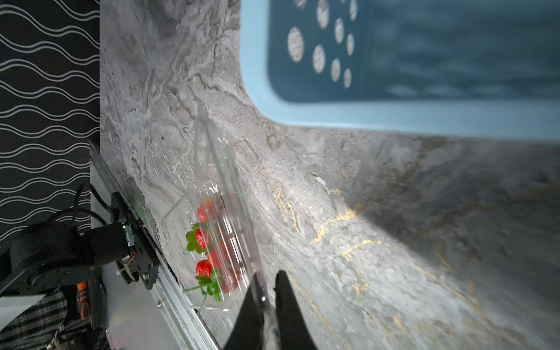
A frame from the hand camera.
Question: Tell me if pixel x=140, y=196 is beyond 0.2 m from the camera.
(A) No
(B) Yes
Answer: B

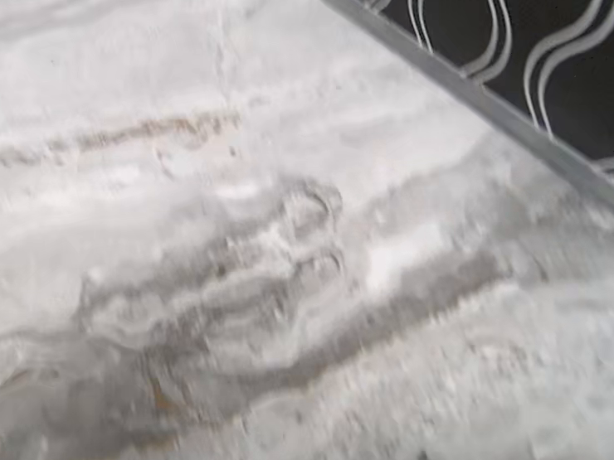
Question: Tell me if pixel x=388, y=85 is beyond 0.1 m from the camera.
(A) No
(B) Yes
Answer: B

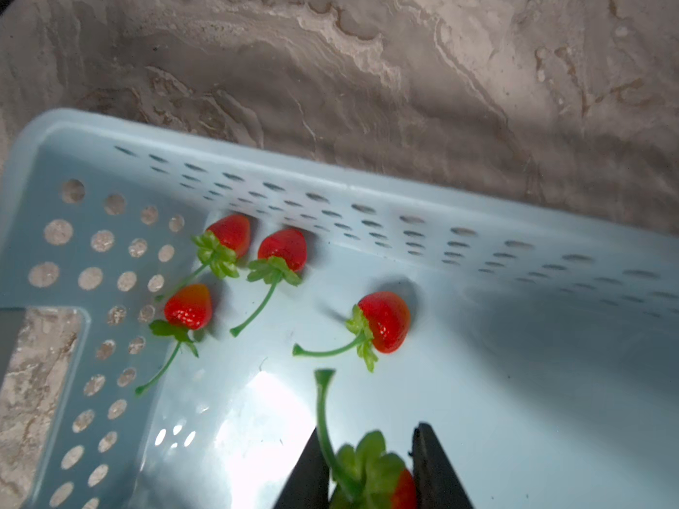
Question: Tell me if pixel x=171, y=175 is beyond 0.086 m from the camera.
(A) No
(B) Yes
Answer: B

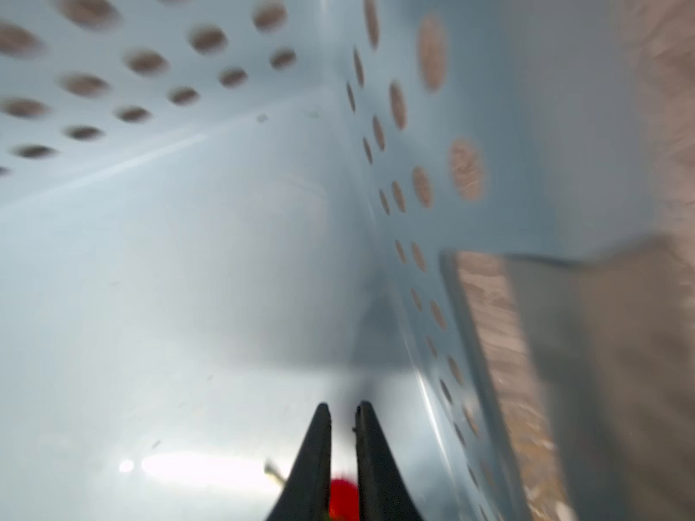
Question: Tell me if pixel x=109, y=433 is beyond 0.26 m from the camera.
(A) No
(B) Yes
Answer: A

